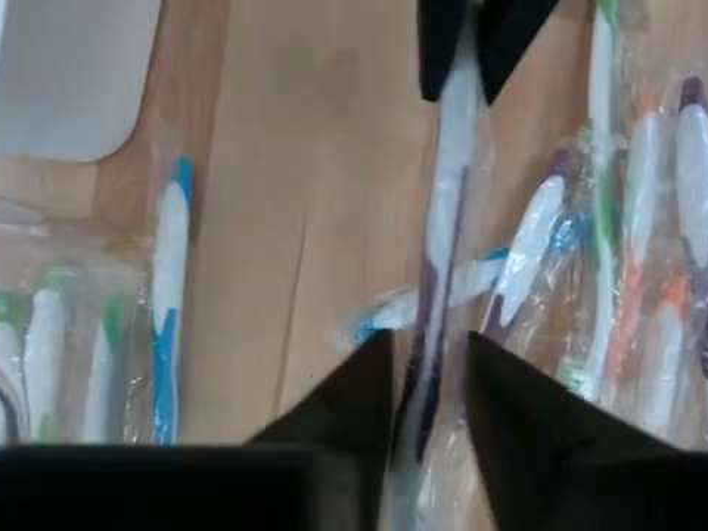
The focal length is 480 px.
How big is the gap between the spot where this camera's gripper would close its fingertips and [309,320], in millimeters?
100

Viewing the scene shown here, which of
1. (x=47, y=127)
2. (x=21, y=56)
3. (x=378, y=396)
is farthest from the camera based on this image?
(x=47, y=127)

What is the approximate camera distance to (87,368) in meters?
0.198

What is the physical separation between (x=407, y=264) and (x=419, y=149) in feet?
0.156

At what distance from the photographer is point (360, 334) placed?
20.1 cm

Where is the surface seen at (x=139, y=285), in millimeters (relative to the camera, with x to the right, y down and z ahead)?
(-86, 8, 199)

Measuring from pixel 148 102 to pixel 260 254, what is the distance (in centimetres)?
7.7

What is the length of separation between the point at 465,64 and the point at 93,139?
0.481 ft

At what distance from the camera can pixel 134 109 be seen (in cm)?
19.7

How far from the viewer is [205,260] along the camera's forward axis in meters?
0.203

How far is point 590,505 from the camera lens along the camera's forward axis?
51 mm

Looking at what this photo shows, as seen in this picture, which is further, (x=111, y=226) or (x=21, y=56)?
(x=111, y=226)

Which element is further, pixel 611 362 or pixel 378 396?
pixel 611 362

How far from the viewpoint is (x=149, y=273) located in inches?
7.83

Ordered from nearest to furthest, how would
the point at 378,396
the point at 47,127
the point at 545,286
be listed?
1. the point at 378,396
2. the point at 47,127
3. the point at 545,286

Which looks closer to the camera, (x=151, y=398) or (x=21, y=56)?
(x=21, y=56)

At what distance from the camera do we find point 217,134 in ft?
0.656

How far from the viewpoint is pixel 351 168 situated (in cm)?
19.8

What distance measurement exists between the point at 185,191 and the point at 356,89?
8.0 centimetres

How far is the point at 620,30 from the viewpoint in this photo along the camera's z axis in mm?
189

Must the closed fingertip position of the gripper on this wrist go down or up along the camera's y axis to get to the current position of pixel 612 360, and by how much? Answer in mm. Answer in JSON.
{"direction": "down", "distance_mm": 21}

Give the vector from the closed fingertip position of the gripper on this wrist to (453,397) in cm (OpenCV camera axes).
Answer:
(2.5, 3.6, 9.0)

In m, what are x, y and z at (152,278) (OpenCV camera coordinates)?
(-0.081, 0.005, 0.199)

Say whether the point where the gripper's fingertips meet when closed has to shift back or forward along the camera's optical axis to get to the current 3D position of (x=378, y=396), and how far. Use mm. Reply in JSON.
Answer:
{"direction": "back", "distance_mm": 34}

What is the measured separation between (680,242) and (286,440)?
191 mm

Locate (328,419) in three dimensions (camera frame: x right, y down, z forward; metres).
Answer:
(-0.003, 0.021, 0.065)
